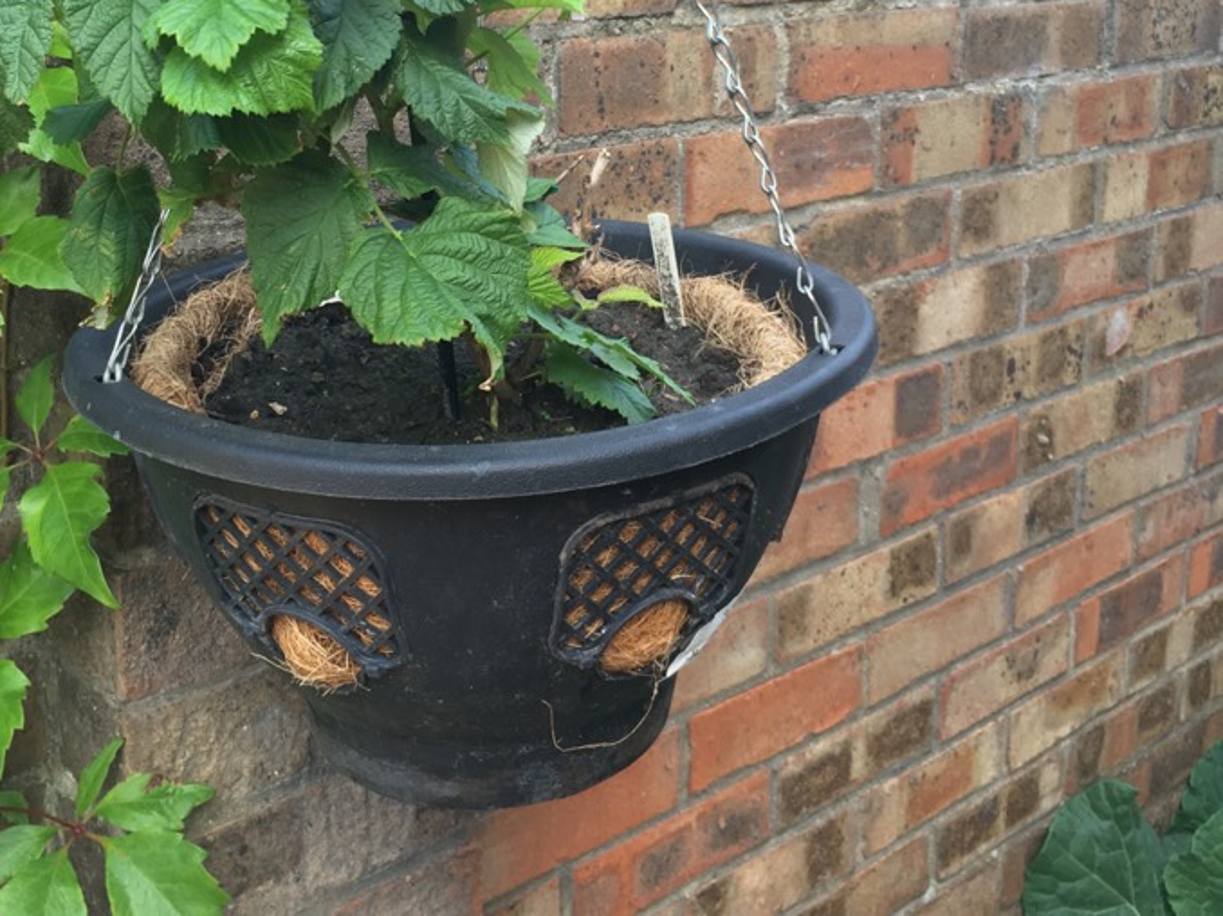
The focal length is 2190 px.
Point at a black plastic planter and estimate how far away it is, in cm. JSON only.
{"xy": [489, 549], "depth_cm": 105.2}
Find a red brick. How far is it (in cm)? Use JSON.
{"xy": [576, 821], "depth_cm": 156.8}
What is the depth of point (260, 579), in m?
1.095
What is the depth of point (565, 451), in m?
1.026
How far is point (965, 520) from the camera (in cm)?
187.5
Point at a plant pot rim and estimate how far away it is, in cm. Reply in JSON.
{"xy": [489, 460], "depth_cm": 101.7}
